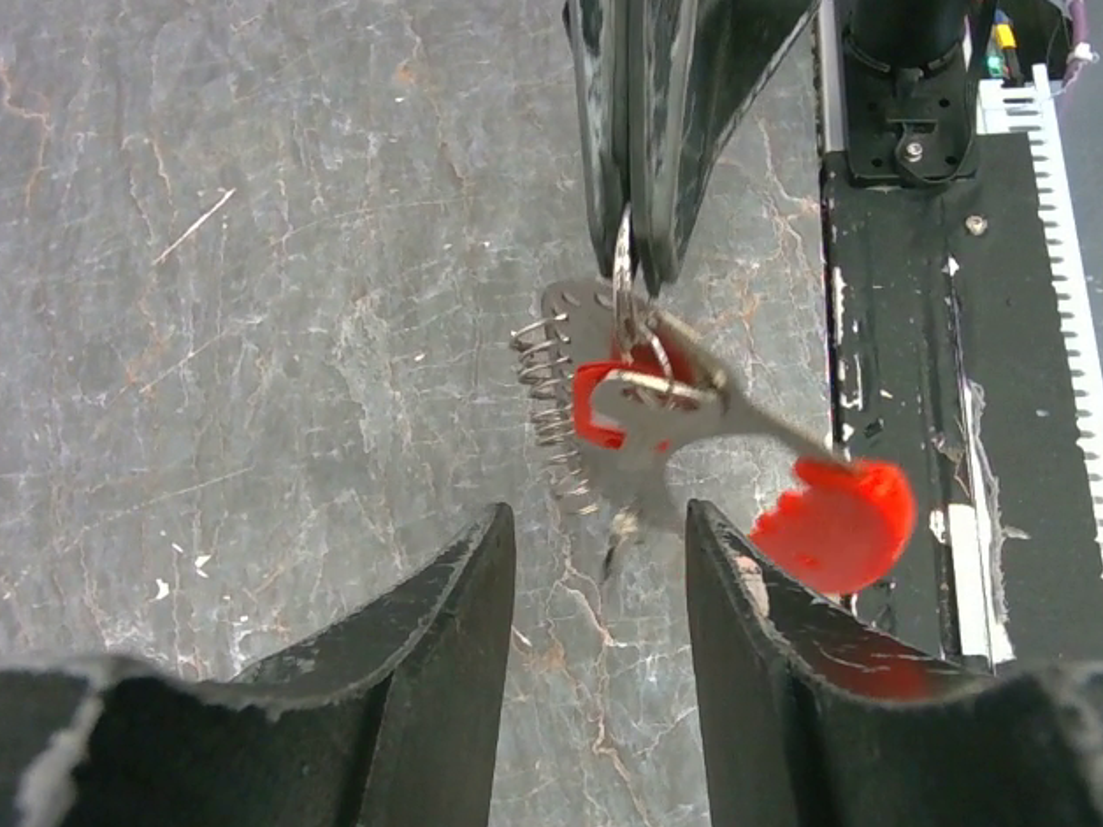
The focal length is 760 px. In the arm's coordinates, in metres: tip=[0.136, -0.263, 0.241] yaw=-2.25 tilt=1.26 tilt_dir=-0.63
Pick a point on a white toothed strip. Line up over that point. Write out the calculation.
White toothed strip: pixel (1012, 109)
Spot straight below the gripper: (680, 636)
Gap right in the picture ≈ 0.204 m
Gap up in the picture ≈ 0.290 m
Picture right, in the arm's axes = (cos(yaw), sin(yaw)) = (cos(-2.25), sin(-2.25)) = (-0.628, -0.778)
Picture up, in the arm's axes = (-sin(yaw), cos(yaw)) = (0.778, -0.628)
Move = gap right × picture right + gap up × picture up = 0.204 × (-0.628, -0.778) + 0.290 × (0.778, -0.628) = (0.098, -0.341) m
Target = tip + move = (0.136, -0.263) + (0.098, -0.341) = (0.234, -0.604) m
Length of the move = √(0.098² + (-0.341)²) = 0.355 m
Lined up to begin with (within 0.02 m)? 0.355 ≥ 0.02, so no
